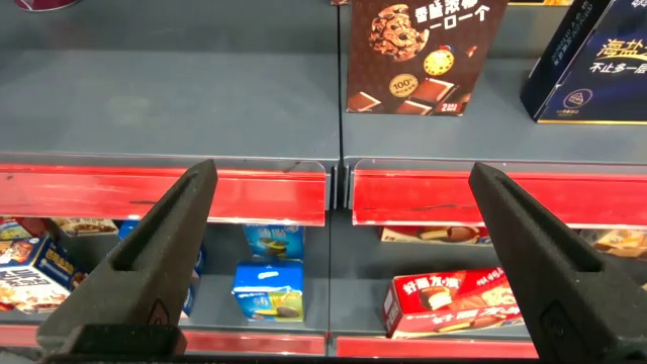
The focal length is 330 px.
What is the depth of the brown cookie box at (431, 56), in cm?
19.4
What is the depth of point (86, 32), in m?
0.32
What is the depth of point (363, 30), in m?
0.19
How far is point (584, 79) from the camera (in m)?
0.20
